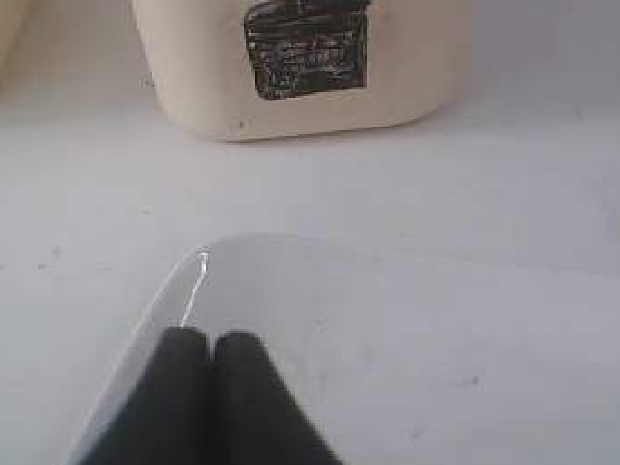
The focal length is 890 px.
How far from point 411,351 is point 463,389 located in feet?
0.081

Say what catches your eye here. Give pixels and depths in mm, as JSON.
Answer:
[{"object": "white plate", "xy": [503, 386], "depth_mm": 338}]

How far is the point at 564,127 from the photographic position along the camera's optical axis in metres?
0.450

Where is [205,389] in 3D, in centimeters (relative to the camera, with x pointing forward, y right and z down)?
(9.9, -1.2, 1.7)

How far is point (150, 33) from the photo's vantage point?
0.424 m

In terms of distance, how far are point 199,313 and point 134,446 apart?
29.3 cm

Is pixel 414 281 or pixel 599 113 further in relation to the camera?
pixel 599 113

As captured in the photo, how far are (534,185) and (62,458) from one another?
0.237m

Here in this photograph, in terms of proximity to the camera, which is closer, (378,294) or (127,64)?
(378,294)

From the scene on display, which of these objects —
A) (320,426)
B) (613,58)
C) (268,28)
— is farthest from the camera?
(613,58)

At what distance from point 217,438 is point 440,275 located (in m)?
0.292

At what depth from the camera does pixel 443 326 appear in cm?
36.1

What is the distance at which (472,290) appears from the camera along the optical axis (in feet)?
1.225

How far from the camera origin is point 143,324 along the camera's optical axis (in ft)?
1.223

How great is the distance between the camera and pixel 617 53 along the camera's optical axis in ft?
1.627

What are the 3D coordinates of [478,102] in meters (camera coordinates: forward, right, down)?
(0.475, 0.087, -0.068)

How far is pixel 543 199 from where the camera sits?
41.1cm

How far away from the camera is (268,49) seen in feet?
1.360
